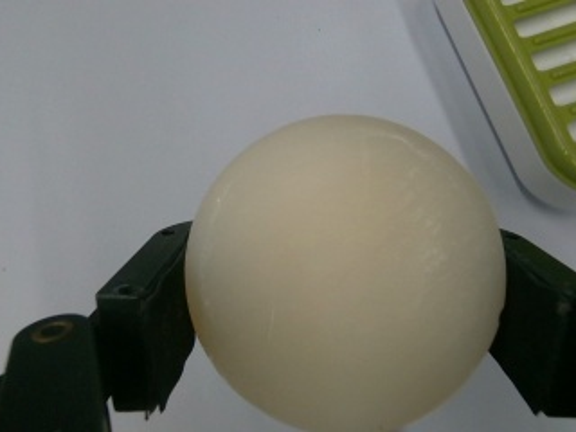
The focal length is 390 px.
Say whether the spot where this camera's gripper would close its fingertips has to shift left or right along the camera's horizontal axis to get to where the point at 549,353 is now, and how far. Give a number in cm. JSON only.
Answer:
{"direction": "right", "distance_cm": 3.6}

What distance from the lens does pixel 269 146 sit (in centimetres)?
7.8

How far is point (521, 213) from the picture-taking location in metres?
0.161

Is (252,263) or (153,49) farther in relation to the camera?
(153,49)

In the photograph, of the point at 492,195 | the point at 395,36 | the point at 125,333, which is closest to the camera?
the point at 125,333

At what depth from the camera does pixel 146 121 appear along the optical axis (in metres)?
0.188

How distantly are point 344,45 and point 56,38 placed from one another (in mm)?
149

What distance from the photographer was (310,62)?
0.612 feet

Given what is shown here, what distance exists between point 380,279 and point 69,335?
2.10 inches

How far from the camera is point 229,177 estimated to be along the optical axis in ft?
0.257

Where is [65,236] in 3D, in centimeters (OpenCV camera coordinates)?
(-10.1, 0.9, 17.8)

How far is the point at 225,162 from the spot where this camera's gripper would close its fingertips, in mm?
83

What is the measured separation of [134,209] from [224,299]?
121 mm

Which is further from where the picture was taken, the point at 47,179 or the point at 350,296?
the point at 47,179

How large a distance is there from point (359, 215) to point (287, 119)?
0.390 feet

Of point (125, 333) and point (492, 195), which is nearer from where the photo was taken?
point (125, 333)

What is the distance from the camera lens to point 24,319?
0.171 metres

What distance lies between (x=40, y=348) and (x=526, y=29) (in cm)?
20.2

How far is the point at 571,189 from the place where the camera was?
0.144 meters

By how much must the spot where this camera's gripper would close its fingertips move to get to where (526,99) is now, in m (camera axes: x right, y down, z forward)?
(0.074, -0.048, 0.025)

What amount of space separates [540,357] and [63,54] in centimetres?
23.4

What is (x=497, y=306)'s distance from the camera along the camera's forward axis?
0.078 metres

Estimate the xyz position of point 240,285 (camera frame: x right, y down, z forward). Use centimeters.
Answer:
(-0.9, 1.3, 7.3)

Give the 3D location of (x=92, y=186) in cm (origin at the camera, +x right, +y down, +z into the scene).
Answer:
(-9.1, -1.4, 18.3)

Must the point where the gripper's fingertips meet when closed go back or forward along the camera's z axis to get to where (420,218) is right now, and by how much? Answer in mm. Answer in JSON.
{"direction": "back", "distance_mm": 41}

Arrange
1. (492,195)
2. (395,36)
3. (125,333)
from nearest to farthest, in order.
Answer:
(125,333)
(492,195)
(395,36)

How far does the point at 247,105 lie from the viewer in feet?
0.605
